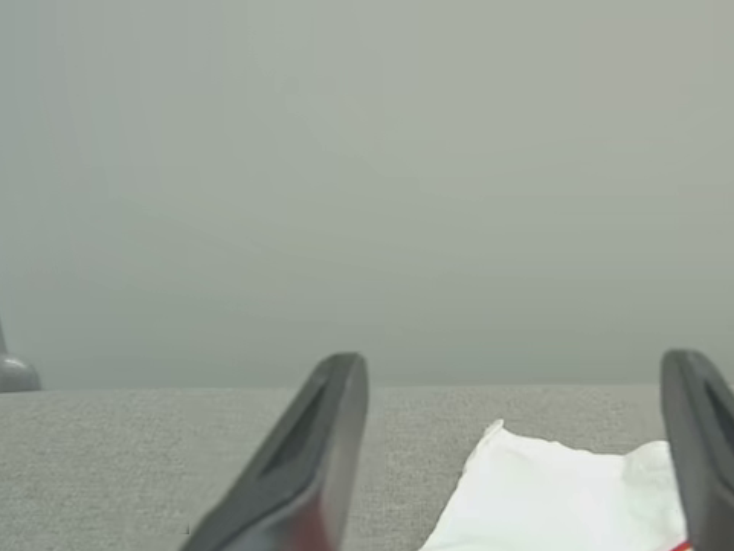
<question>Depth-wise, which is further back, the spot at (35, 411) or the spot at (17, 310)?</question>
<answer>The spot at (17, 310) is further away.</answer>
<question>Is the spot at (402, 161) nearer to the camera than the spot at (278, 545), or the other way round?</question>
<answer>The spot at (278, 545).</answer>
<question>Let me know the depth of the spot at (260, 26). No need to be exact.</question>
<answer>It's roughly 606 mm from the lens.</answer>
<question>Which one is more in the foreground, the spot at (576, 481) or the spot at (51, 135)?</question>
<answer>I'd say the spot at (576, 481).</answer>
